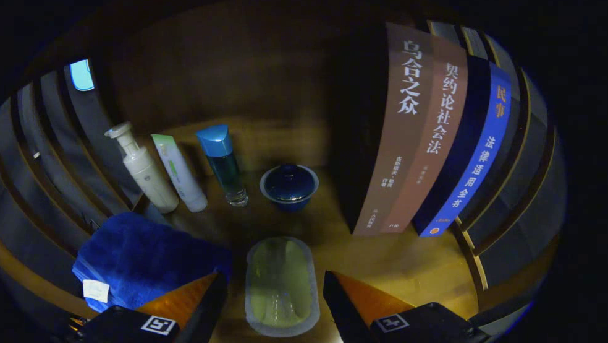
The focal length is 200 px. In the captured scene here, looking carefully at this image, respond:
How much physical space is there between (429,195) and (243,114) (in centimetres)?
28.2

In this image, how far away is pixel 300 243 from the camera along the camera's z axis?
0.697 feet

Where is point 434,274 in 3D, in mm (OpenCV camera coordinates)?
(172, 136, 182)

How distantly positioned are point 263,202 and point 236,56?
24.9cm

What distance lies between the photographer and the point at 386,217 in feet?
0.71

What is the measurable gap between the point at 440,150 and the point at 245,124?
263mm

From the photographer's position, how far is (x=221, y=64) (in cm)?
22.8

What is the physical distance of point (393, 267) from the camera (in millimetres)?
200

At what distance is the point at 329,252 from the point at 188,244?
0.16 metres

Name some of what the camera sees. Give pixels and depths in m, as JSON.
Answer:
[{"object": "lidded blue bowl", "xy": [288, 186], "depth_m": 0.248}, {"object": "wooden bench", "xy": [408, 264], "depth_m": 0.200}, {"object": "blue-capped bottle", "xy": [223, 161], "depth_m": 0.232}, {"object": "white pump bottle", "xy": [142, 168], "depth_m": 0.217}, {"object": "oblong translucent dish", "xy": [282, 285], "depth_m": 0.159}, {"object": "white tube", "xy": [178, 174], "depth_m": 0.232}]

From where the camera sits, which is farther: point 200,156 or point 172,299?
point 200,156

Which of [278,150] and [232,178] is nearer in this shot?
[232,178]

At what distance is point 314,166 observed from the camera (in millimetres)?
360

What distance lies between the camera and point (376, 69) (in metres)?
0.13

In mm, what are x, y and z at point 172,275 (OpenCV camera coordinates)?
(-118, 107, 132)

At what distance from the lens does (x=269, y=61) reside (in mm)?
236

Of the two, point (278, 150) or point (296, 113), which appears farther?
point (278, 150)

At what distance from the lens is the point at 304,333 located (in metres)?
0.14
